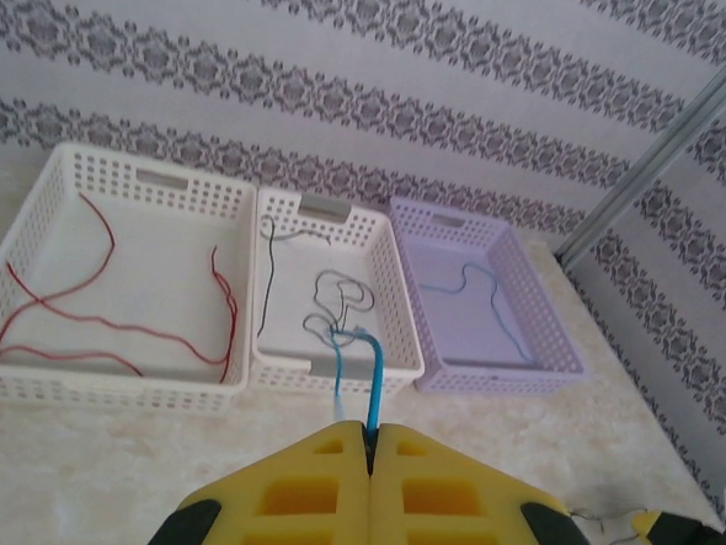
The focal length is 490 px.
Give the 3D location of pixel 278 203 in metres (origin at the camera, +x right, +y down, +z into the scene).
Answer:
(-0.124, -0.101, 0.716)

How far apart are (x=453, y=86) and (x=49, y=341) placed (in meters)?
0.63

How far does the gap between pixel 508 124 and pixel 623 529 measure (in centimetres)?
62.3

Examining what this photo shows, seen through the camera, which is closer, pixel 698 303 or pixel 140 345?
pixel 140 345

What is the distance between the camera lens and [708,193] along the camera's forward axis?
32.97 inches

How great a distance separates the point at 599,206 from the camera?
1.01m

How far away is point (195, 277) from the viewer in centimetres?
64.8

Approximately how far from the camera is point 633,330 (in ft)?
3.10

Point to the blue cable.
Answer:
(375, 381)

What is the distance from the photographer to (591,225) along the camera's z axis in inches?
40.46

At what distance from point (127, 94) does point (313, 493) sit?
2.247ft

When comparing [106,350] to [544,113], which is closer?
[106,350]

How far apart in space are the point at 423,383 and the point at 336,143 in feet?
1.27

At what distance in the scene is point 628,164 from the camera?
937 mm

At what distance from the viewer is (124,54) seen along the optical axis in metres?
0.59

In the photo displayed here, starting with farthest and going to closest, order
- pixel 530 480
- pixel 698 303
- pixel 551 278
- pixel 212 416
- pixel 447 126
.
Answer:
pixel 551 278 > pixel 698 303 > pixel 447 126 > pixel 530 480 > pixel 212 416

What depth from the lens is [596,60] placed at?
0.75m

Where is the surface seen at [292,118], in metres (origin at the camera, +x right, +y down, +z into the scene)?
(-0.103, -0.225, 0.710)
